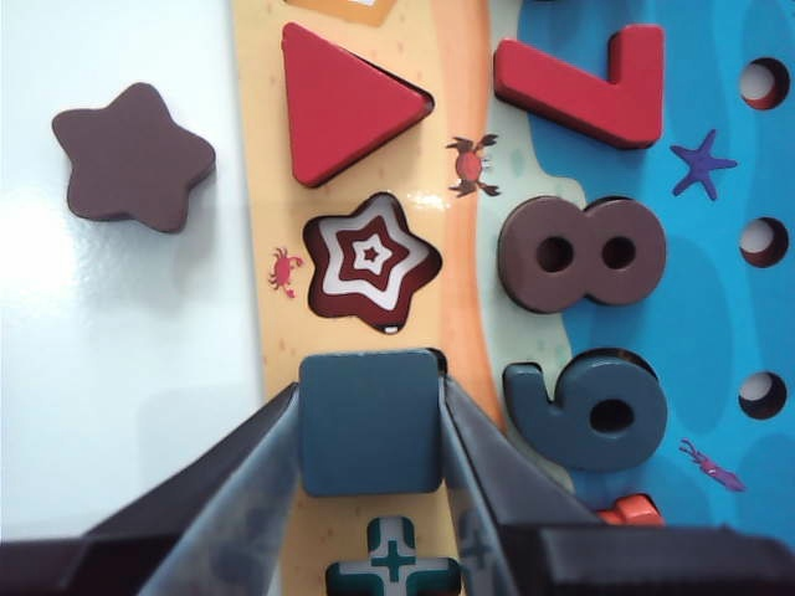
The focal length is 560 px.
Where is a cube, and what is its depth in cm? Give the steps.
Position in the image: (370, 419)
Endpoints: (371, 353), (371, 494)
Span in pixels = 494 − 353 = 141 px
Actual span ≈ 2.9 cm
Depth = focal length × actual span ÷ span in pixels = 560 × 2.9 ÷ 141 = 11.5 cm
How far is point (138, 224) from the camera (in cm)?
13.0
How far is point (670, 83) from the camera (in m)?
0.129
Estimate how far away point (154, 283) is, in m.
0.132
